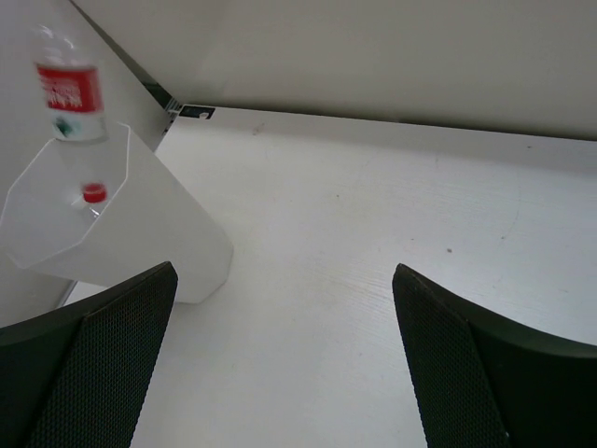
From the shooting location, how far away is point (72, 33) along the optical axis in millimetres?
724

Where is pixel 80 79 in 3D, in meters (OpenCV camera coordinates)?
(-0.256, -0.176, 0.424)

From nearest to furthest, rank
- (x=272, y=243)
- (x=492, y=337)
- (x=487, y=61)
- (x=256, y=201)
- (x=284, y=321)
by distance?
(x=492, y=337), (x=487, y=61), (x=284, y=321), (x=272, y=243), (x=256, y=201)

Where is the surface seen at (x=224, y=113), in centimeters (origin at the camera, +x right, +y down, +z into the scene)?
(-17.4, -27.2, 85.3)

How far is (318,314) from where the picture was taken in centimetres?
56.3

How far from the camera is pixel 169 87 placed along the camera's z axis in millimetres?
893

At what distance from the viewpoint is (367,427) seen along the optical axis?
472 mm

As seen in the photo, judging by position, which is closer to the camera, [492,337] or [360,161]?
[492,337]

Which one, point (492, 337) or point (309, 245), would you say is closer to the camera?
point (492, 337)

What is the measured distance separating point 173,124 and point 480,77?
696mm

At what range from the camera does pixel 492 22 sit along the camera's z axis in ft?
1.400

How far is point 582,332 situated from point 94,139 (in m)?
0.680

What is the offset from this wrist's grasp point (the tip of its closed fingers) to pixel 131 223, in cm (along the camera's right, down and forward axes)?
(-19.5, -2.4, 29.0)

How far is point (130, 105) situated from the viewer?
0.871m

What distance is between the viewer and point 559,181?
0.514 m

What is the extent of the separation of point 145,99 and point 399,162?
65.3 centimetres

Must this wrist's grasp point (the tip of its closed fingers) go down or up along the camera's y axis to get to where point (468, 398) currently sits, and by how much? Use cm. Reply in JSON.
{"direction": "down", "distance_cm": 2.2}

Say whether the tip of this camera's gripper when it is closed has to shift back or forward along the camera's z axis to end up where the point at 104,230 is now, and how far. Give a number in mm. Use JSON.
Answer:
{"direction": "forward", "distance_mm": 263}

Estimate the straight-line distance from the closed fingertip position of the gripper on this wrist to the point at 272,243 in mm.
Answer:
503

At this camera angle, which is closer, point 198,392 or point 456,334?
point 456,334

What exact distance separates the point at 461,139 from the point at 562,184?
16.2 centimetres

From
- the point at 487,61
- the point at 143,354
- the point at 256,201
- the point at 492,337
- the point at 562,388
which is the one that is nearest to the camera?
the point at 562,388

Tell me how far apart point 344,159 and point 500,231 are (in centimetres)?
28.7

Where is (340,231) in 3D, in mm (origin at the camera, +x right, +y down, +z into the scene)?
(69, 2, 611)

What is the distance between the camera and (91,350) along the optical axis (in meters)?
0.090

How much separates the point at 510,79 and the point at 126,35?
0.725m

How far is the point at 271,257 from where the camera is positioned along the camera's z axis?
25.14 inches
